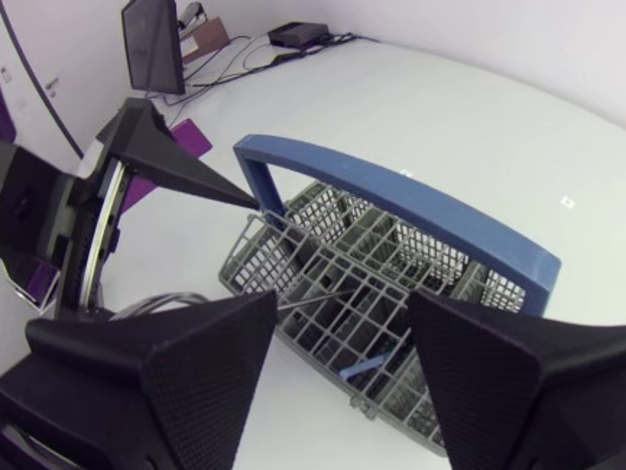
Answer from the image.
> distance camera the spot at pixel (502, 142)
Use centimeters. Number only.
43.2
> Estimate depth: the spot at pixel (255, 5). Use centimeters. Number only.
129.8
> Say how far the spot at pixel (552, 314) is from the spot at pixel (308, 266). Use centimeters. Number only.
25.1
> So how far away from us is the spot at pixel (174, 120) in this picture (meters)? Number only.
0.858
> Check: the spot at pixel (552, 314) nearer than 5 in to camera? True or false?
False.
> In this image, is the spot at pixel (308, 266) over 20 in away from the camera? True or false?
False.
